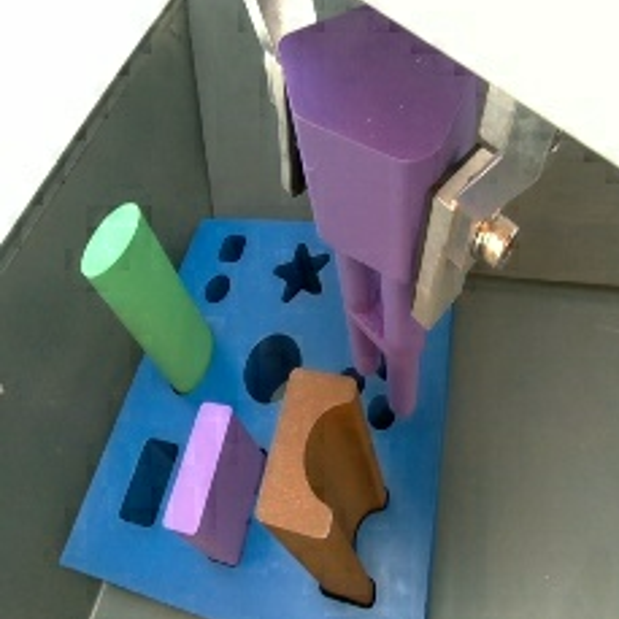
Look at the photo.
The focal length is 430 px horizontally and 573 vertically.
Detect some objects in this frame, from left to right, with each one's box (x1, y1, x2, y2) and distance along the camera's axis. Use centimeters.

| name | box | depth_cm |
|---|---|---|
| green cylinder | [81, 203, 214, 392] | 23.6 |
| purple rectangular block | [162, 403, 265, 565] | 22.3 |
| brown arch block | [257, 368, 387, 605] | 18.3 |

